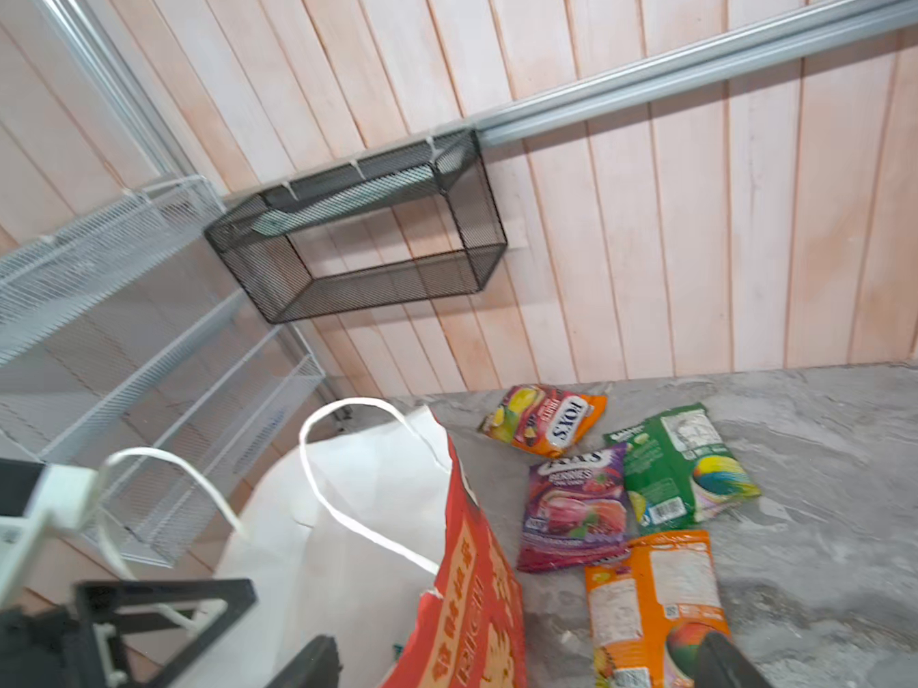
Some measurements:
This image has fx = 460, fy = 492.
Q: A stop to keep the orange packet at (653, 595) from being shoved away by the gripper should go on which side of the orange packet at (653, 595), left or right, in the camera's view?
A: Right.
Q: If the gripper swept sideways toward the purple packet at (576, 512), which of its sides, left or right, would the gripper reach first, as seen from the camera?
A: Left.
